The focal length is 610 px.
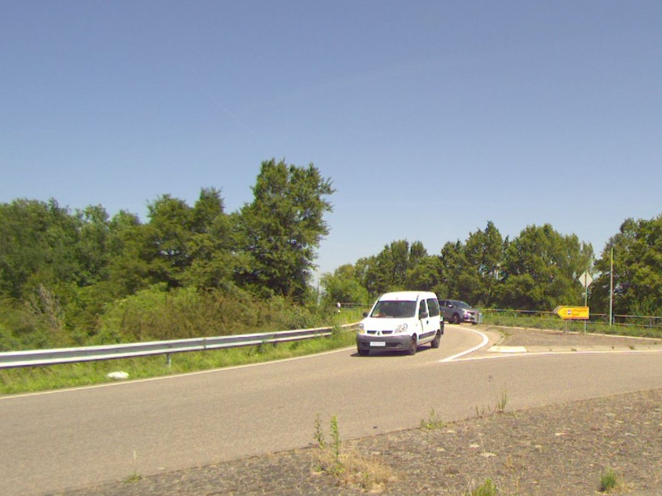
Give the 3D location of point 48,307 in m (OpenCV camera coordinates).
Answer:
(-15.52, 3.32, 37.21)

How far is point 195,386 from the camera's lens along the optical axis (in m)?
10.7

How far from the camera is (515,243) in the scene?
181 feet

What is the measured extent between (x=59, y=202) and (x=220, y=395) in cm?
6866

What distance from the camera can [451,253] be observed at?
67.4 metres

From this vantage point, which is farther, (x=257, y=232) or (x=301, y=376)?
(x=257, y=232)

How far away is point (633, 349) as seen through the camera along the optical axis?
16593mm

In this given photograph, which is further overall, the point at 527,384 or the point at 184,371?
the point at 184,371

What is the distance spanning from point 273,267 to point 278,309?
13.3m

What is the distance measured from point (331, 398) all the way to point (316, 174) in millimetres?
31452

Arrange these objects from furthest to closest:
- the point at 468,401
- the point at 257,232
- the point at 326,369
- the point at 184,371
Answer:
the point at 257,232, the point at 184,371, the point at 326,369, the point at 468,401

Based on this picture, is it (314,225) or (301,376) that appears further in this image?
(314,225)

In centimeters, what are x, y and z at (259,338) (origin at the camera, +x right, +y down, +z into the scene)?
(-197, 246, 1773)

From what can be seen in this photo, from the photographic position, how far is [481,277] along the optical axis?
5909 centimetres

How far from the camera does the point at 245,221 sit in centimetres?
3887

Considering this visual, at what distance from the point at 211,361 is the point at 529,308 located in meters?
40.6

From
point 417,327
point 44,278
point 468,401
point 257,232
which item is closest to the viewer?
point 468,401

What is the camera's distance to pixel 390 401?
8407 millimetres

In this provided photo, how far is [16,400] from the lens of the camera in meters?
10.1

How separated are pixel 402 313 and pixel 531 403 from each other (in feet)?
34.8

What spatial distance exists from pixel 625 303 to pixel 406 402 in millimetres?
39396

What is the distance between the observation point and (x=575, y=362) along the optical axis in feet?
42.1

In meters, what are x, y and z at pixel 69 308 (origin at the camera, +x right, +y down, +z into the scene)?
(-16.53, 3.87, 42.65)
